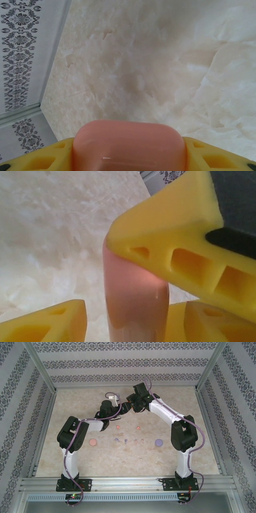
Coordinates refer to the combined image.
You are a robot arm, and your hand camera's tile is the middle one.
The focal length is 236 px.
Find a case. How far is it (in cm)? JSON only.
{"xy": [134, 311], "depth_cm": 7.3}
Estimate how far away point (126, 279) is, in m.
0.072
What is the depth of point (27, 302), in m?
0.216
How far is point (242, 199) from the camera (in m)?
0.061
